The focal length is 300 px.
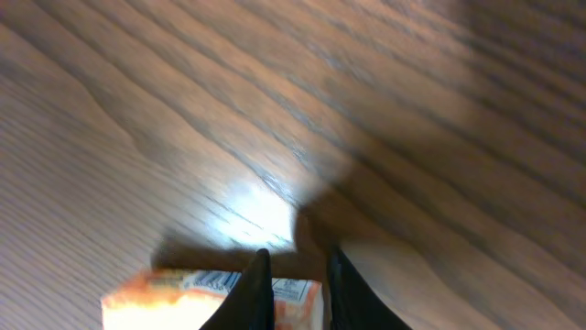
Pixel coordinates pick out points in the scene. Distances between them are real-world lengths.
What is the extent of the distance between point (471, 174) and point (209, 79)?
0.100 metres

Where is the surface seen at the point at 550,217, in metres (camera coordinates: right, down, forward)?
(0.086, 0.018, 0.097)

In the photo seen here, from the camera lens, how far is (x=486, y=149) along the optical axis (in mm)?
98

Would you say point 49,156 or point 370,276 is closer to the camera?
point 370,276

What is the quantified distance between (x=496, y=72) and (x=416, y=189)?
0.046m

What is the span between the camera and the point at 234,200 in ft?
0.382

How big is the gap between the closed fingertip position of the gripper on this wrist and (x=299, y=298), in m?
0.014

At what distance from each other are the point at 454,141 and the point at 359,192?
36 mm

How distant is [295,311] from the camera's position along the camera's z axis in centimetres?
9.8

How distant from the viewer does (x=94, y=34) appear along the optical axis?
12.2 cm

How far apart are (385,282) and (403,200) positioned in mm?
31

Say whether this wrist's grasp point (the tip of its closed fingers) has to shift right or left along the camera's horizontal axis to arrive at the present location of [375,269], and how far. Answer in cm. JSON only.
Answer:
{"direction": "right", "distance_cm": 3.2}

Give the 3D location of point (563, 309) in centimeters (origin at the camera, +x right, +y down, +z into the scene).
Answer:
(9.1, 4.8, 9.8)

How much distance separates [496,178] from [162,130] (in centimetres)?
12.4

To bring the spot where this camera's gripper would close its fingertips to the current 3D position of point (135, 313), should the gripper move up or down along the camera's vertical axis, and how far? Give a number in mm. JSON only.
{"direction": "down", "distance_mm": 23}

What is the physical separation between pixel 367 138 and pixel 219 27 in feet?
0.228

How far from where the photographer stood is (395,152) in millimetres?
104

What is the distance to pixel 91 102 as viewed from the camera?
0.410 ft

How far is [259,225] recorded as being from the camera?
115 millimetres

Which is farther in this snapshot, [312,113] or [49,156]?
[49,156]

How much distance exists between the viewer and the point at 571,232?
0.315 feet

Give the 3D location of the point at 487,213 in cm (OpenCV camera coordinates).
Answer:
(6.7, 1.7, 10.0)

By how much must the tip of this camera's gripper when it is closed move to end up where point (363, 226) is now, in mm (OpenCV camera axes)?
(27, -12, 13)

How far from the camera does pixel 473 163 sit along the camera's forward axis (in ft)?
0.326
